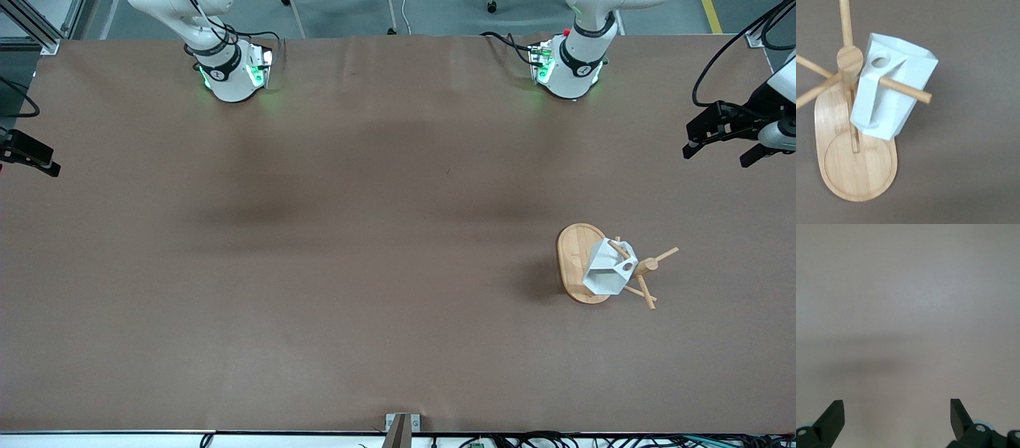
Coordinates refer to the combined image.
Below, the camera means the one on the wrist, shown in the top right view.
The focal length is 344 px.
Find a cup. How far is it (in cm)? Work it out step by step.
Position in the image: (889, 101)
Edge pixels: (879, 138), (906, 41)
Apparent size = √((906 − 879)² + (138 − 41)²) = 101 px
Actual size ≈ 11.5 cm
Depth = focal length × actual size / apparent size = 344 × 11.5 / 101 = 39.2 cm
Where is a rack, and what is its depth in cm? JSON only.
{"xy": [857, 171], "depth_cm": 60.7}
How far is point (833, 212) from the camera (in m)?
0.618
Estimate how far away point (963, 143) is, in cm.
62.0
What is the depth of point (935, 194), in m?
0.622
